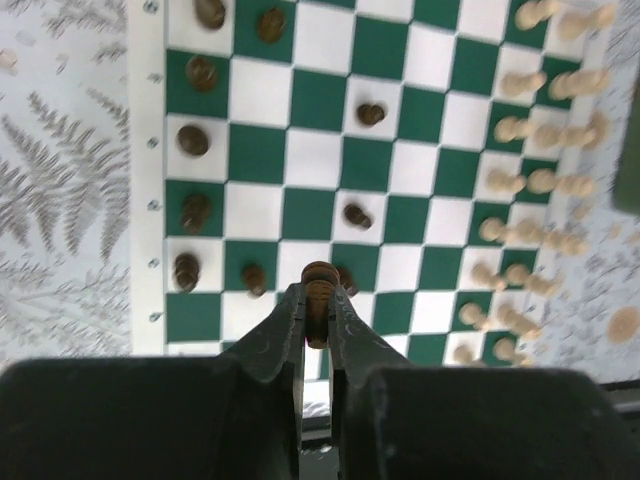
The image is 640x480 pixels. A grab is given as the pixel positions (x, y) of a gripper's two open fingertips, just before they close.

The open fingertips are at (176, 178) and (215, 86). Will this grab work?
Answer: No

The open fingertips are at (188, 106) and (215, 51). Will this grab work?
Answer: Yes

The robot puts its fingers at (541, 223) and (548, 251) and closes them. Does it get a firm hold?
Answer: Yes

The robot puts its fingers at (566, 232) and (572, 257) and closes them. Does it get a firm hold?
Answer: No

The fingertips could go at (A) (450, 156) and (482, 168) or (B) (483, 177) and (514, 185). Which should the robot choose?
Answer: B

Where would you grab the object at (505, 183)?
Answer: [[484, 154], [510, 210]]

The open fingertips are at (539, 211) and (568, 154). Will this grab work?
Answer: Yes

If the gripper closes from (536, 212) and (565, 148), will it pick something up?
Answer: Yes

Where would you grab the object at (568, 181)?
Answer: [[545, 205], [557, 158]]

